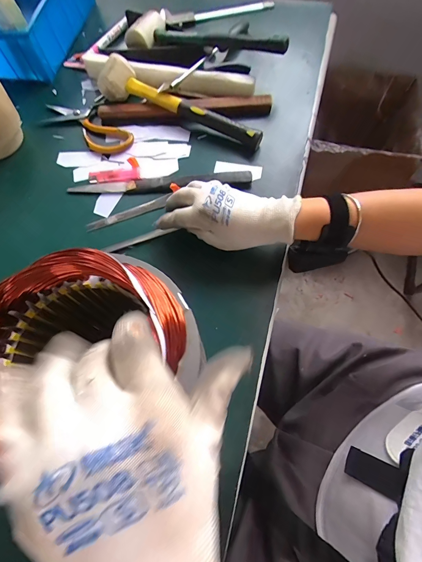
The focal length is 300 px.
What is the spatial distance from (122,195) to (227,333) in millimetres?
253

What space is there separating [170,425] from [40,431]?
59 millimetres

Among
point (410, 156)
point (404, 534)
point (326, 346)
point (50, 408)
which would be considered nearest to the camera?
point (50, 408)

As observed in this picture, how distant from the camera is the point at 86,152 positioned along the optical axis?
47.2 cm

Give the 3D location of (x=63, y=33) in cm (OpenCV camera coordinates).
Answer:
(-27.7, -46.6, 56.5)

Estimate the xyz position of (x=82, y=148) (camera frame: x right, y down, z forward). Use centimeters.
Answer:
(-20.4, -21.1, 47.5)

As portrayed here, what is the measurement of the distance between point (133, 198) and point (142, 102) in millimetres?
192

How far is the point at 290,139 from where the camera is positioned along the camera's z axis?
501mm

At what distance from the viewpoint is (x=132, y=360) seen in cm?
14.1

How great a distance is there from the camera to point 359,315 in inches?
45.80

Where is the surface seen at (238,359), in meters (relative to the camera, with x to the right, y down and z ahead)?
(0.017, 0.047, 0.180)

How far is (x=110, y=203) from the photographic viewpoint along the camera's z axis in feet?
1.419

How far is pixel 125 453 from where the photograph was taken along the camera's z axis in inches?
4.66

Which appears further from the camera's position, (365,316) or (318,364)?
(365,316)

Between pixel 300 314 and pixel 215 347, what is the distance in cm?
87.7

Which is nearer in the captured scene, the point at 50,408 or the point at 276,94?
the point at 50,408

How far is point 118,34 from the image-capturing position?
22.71 inches

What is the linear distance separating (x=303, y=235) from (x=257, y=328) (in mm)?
121

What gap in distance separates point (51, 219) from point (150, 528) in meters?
0.406

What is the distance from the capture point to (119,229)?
0.416m

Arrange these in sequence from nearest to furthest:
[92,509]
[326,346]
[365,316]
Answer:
[92,509] → [326,346] → [365,316]

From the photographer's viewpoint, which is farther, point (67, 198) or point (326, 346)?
point (326, 346)

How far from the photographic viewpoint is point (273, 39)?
18.40 inches
